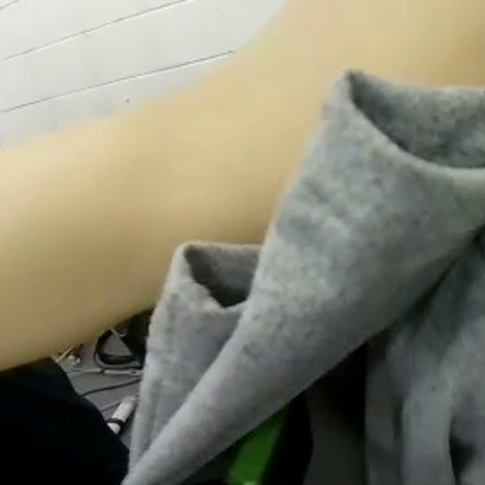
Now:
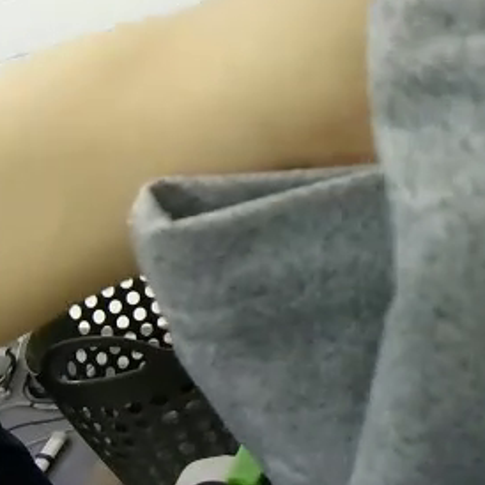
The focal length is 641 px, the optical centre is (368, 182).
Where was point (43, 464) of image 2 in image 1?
[115, 428]
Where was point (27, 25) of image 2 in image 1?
[88, 3]
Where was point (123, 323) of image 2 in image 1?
hidden
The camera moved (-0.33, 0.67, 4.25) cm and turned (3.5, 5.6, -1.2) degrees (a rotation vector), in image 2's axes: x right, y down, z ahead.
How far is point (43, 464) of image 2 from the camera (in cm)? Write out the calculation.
Match in image 1: (115, 428)
Lens distortion: too large to triangulate
Estimated depth ≈ 181.0 cm
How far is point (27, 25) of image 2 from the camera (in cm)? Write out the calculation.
Match in image 1: (88, 3)
Lens distortion: too large to triangulate
Estimated depth ≈ 183.7 cm
